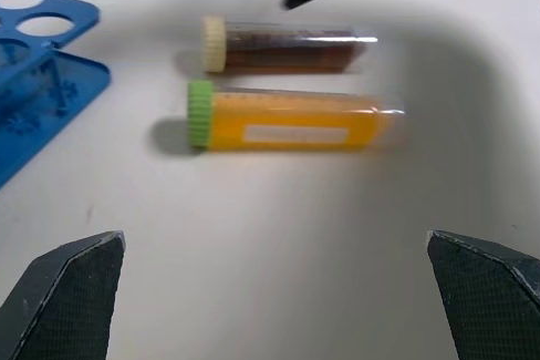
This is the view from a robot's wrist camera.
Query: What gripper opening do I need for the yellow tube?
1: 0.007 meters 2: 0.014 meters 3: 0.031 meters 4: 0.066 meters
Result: 3
